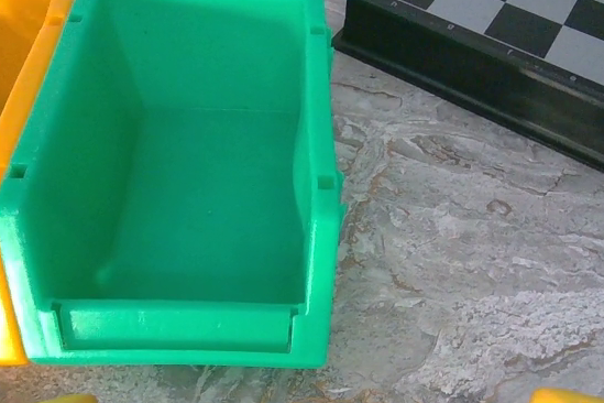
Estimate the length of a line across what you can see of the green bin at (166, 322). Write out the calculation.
Real size ≈ 12.3 cm
Opposite edges: (3, 177), (341, 177)
Size in the image = 341 − 3 = 338 px
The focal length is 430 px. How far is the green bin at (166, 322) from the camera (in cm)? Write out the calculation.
Depth = focal length × real size / size in the image = 430 × 12.3 / 338 = 15.6 cm
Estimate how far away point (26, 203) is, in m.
0.150
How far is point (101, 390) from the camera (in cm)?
19.7
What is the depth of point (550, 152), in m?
0.278
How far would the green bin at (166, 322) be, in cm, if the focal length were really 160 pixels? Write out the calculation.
Depth = focal length × real size / size in the image = 160 × 12.3 / 338 = 5.8 cm
